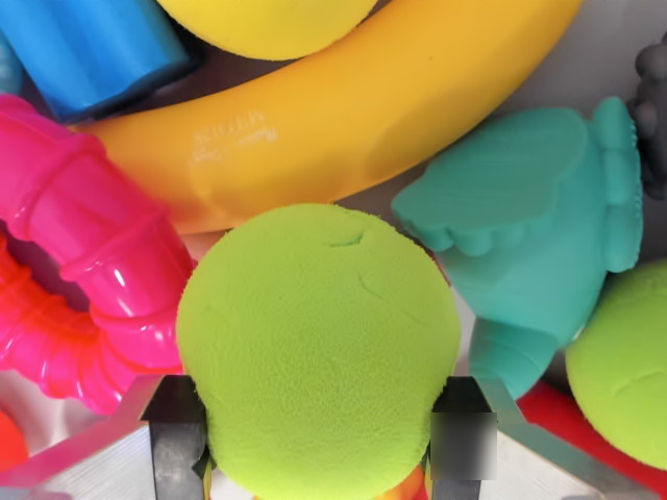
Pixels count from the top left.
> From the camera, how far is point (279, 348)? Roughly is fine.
Its depth is about 0.09 m.
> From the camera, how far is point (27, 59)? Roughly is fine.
Its depth is about 0.12 m.
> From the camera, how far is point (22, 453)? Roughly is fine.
Its depth is about 0.18 m.
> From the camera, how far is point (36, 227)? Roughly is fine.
Its depth is about 0.11 m.
